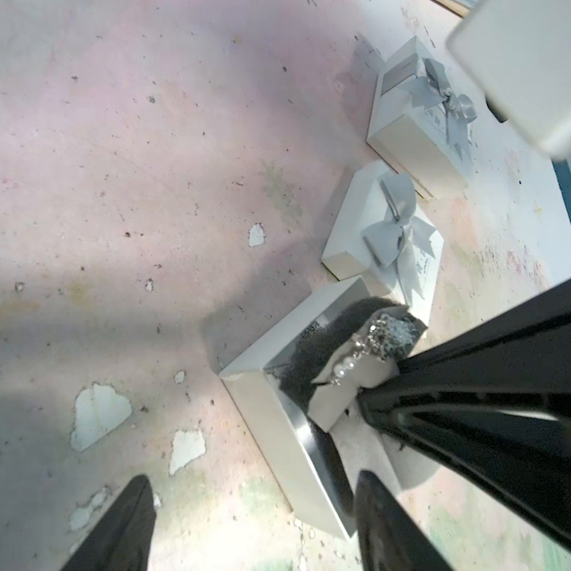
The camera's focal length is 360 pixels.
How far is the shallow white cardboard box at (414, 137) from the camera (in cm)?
24.7
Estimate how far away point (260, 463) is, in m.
0.150
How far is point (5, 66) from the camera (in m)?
0.124
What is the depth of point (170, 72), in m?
0.162
